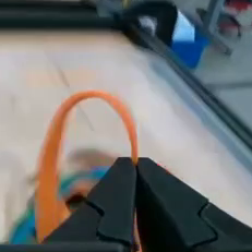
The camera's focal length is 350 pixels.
1. how far is the spot at pixel column 45, row 58 from the spot at pixel column 175, row 81 in real life
I need it in cm. Number only.
14.5
2. Could you work out the distance between the spot at pixel column 7, row 0 and the spot at pixel column 16, row 118, in cm? Number only.
23.3
3. the spot at pixel column 7, row 0 further than 31cm from cam
yes
4. Is it the spot at pixel column 18, row 198 or the spot at pixel column 244, row 112 that's closer to the camera?
spot at pixel column 18, row 198
5. I need to know: is the spot at pixel column 175, row 81 nearer the camera than the spot at pixel column 16, row 118 is?
no
6. Depth-wise, the spot at pixel column 237, row 95 or the spot at pixel column 45, row 58: which comes first?
spot at pixel column 45, row 58
7. If you stretched a string from the spot at pixel column 244, row 112 straight to the spot at pixel column 237, row 95, how long would it be, in cm? Number only.
18.4
